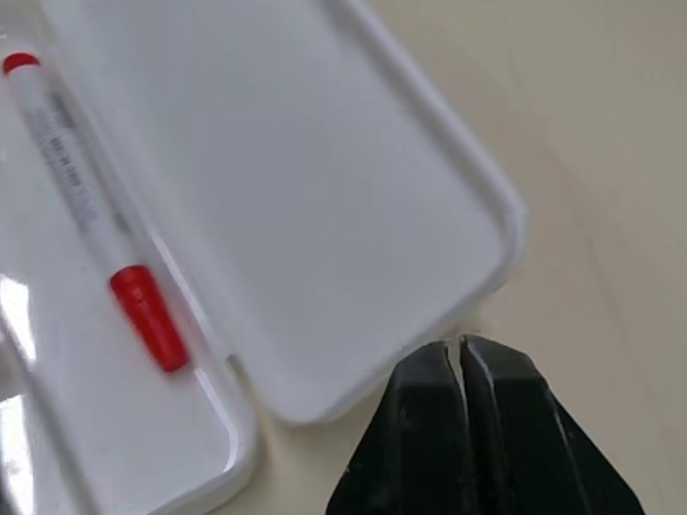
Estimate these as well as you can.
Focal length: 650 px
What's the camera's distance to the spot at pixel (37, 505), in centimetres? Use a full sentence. The camera sees the spot at pixel (37, 505) at a depth of 16.7 centimetres.
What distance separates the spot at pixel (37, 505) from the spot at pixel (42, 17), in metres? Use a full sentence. The distance separating the spot at pixel (37, 505) and the spot at pixel (42, 17) is roughly 0.176 metres.
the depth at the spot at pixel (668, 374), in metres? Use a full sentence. From where the picture was taken, the spot at pixel (668, 374) is about 0.229 metres away.
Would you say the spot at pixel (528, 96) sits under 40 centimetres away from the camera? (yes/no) Yes
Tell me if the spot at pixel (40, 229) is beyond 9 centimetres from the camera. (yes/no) Yes
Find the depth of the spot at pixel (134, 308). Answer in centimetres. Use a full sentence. From the lens, the spot at pixel (134, 308) is about 19.1 centimetres away.
